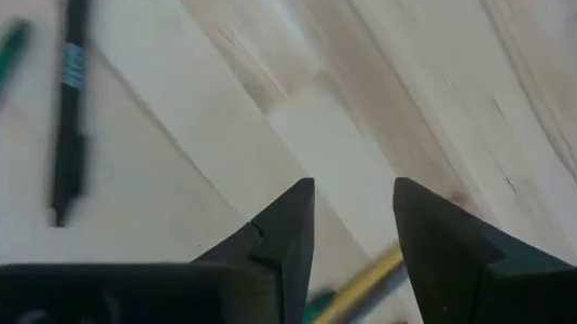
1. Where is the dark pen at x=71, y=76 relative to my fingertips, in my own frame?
4.8 inches left, 1.0 inches up and 2.2 inches forward, gripper frame.
